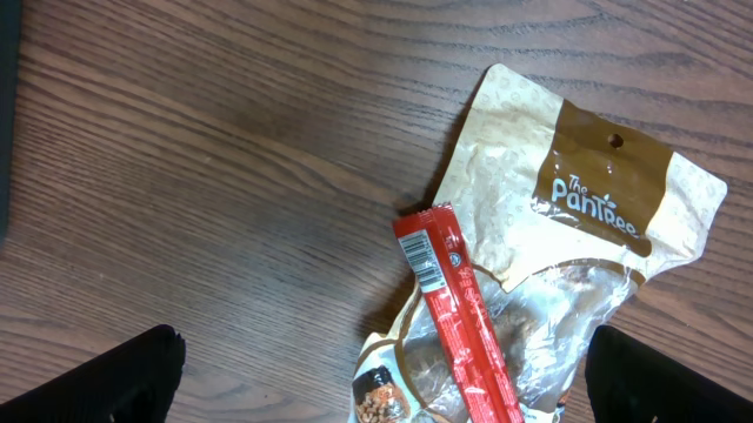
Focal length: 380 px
<question>If a hook dragged the beige snack pouch horizontally until it reached the nearer side edge of the picture, would it move right or left?</question>
<answer>Right</answer>
<question>If the wrist camera were remounted upside down, on which side of the gripper would the brown header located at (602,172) show up in its photos, right or left?</question>
<answer>Left</answer>
